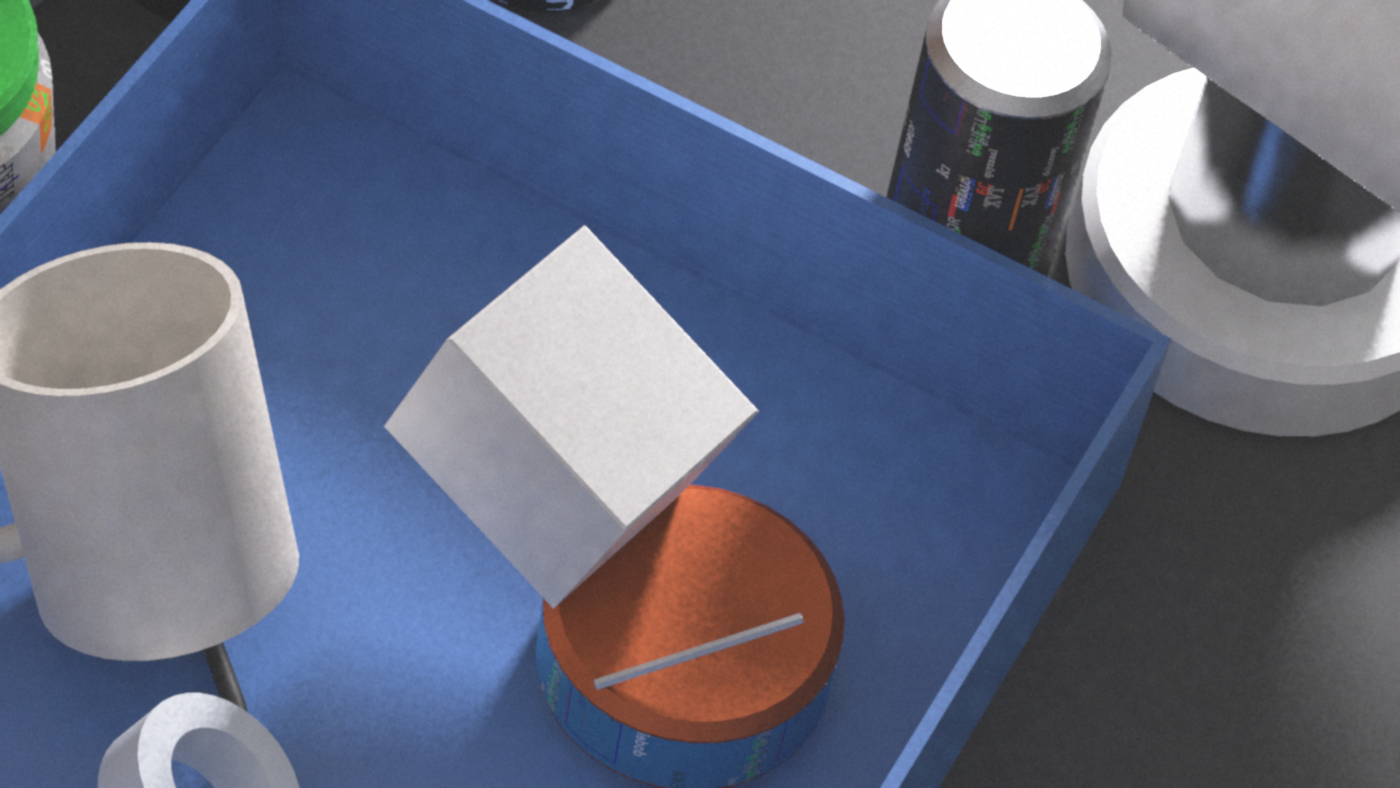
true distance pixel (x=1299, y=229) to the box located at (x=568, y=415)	0.25 m.
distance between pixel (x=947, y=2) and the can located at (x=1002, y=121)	0.04 m.
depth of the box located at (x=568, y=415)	1.00 m.
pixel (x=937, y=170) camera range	1.08 m.
